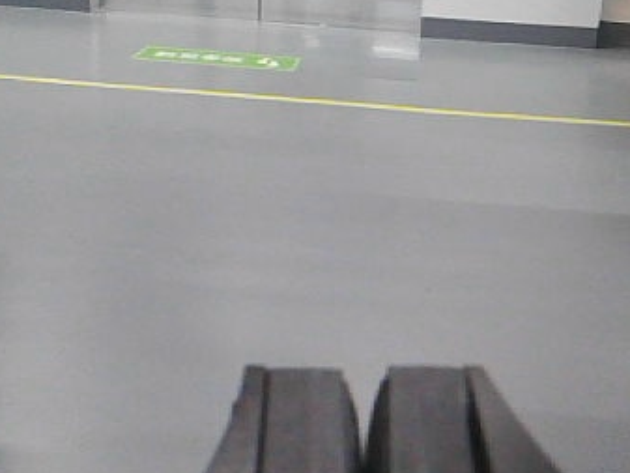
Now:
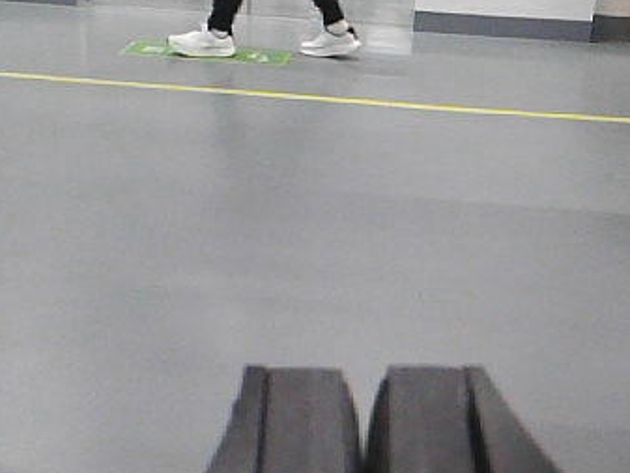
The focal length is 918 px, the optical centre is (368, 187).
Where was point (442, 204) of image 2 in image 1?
[448, 205]
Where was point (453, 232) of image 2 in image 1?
[459, 232]
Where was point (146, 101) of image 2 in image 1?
[158, 105]
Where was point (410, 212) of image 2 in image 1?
[417, 212]
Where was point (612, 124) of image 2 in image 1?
[616, 128]
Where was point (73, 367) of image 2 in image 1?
[91, 358]
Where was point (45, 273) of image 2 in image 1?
[63, 269]
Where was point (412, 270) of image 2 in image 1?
[419, 268]
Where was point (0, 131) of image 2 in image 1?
[17, 133]
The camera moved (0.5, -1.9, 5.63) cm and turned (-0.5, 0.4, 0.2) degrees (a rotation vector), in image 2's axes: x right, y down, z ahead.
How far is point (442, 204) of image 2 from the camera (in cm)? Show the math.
In image 1: (448, 205)
Lens distortion: small
Corrected for the turn = (448, 205) rotated by (0.5, -0.4, -0.2) degrees = (442, 197)
Parallax in y = 197 − 204 = -7 px, too small to triangulate
Estimated depth ≈ 261.2 cm
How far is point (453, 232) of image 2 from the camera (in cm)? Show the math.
In image 1: (459, 232)
Lens distortion: small
Corrected for the turn = (459, 232) rotated by (0.5, -0.4, -0.2) degrees = (453, 224)
Parallax in y = 224 − 232 = -8 px, too small to triangulate
Estimated depth ≈ 243.8 cm
